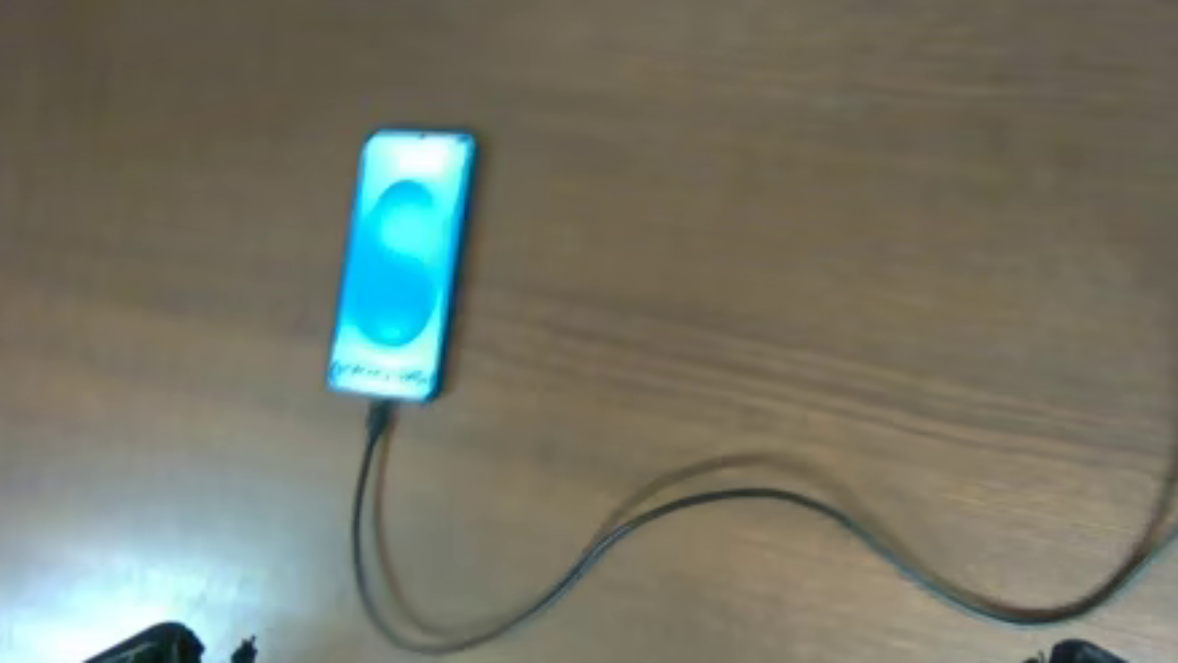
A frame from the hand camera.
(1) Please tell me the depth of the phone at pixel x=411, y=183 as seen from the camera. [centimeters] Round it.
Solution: 52
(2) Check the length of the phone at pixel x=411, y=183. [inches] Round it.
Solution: 6
